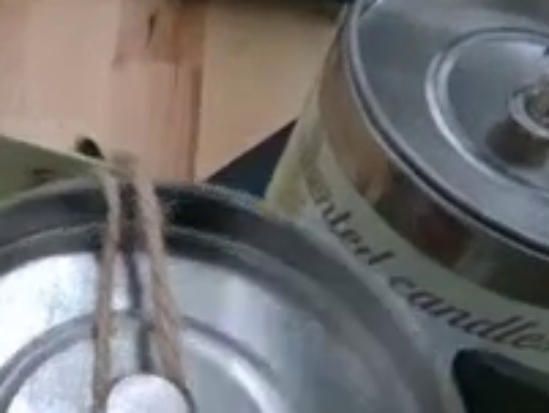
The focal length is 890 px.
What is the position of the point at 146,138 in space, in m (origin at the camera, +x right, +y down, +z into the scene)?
(-0.062, -0.033, 0.429)

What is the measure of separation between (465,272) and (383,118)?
0.027 metres

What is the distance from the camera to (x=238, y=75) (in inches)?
18.54

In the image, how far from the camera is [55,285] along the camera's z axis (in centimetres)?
10.9

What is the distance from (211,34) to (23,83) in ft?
0.358

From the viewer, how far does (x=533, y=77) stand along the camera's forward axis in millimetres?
171

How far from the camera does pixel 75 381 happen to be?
0.103m

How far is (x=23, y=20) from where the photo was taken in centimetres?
45.6

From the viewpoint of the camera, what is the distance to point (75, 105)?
42.9 cm

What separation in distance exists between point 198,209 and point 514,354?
0.067 metres

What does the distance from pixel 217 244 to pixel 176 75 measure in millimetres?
351

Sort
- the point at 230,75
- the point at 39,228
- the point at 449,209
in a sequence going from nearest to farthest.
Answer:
the point at 39,228, the point at 449,209, the point at 230,75

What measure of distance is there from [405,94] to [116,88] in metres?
0.305

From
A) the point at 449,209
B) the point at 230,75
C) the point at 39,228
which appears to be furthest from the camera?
the point at 230,75

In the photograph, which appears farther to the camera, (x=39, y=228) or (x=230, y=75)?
(x=230, y=75)

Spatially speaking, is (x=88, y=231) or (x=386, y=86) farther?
(x=386, y=86)

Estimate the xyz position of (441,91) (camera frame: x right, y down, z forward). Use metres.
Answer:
(0.027, -0.019, 0.162)

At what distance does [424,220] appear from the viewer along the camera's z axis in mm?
146

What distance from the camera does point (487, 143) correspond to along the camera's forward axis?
0.522ft

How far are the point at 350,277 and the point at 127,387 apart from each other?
35mm

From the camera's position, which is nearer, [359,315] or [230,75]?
[359,315]

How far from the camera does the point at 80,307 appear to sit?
0.354 ft

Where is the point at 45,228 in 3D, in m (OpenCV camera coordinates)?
(-0.029, 0.003, 0.112)
